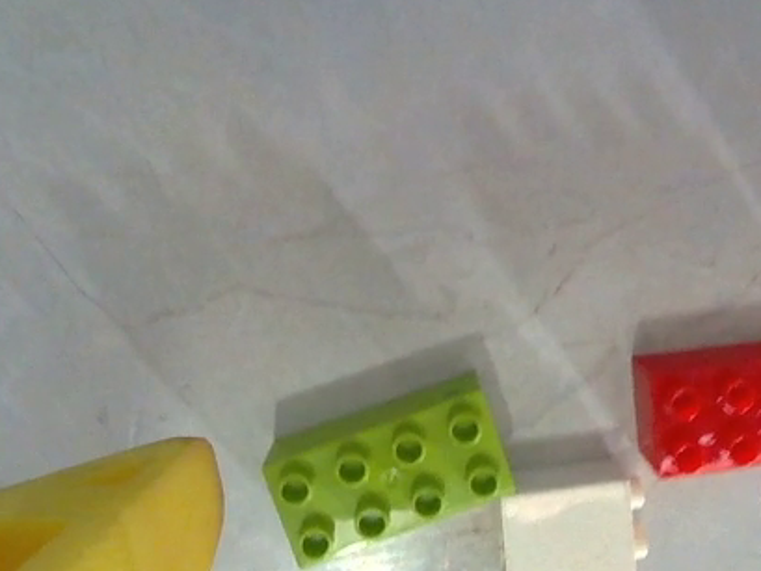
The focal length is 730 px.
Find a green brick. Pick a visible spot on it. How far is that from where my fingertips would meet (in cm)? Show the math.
Where the fingertips would meet: at (492, 477), depth ≈ 9.3 cm
Green brick: at (395, 467), depth ≈ 20.0 cm
Forward = object depth - fingertip depth = 20.0 - 9.3 = 10.7 cm
Right of the fingertips ≈ -2.6 cm
Down from the fingertips ≈ 3.8 cm
Straight-line distance = √(forward² + right² + down²) = √(10.7² + (-2.6)² + 3.8²) = 11.6 cm
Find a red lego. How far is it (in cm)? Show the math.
Pixel: (713, 404)
Edge pixels: (741, 344), (757, 464)
Apparent size = √((757 - 741)² + (464 - 344)²) = 121 px
Real size ≈ 3.4 cm
Depth = focal length × real size / apparent size = 730 × 3.4 / 121 = 20.5 cm
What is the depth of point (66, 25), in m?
0.201
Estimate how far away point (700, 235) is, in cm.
22.4
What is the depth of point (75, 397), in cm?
20.8
